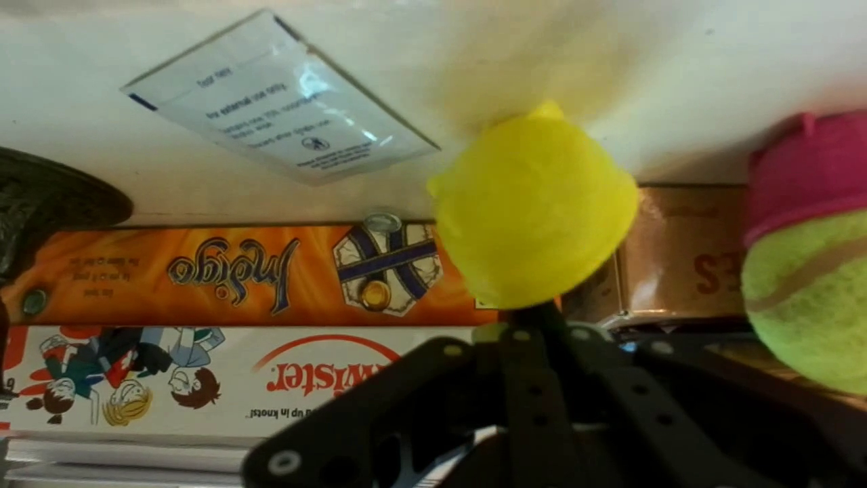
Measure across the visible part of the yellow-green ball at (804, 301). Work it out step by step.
True size: about 4.7 cm
Edge pixels: (804, 221), (804, 375)
Size in the image = 375 - 221 = 154 px
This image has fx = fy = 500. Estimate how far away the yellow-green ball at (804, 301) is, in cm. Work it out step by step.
Depth = focal length * true size / size in the image = 500 * 4.7 / 154 = 15.3 cm
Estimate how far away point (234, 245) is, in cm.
25.1
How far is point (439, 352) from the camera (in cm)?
11.7
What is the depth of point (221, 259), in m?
0.250
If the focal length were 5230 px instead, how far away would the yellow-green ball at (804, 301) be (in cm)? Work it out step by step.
Depth = focal length * true size / size in the image = 5230 * 4.7 / 154 = 159.6 cm
